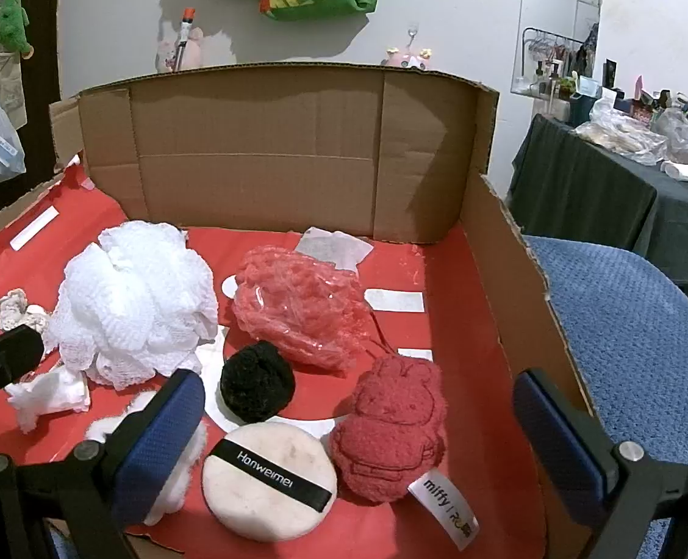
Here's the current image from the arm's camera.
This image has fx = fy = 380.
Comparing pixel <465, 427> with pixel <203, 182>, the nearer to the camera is pixel <465, 427>.
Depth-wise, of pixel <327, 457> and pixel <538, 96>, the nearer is pixel <327, 457>.
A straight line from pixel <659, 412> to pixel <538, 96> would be 114 centimeters long.
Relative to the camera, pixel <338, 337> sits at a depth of 17 centimeters.
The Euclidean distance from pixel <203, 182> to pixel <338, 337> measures 19 centimeters.
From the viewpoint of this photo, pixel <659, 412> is 15 centimeters away.
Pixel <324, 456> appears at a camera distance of 14 centimeters.
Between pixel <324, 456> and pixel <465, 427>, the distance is 7 centimeters.
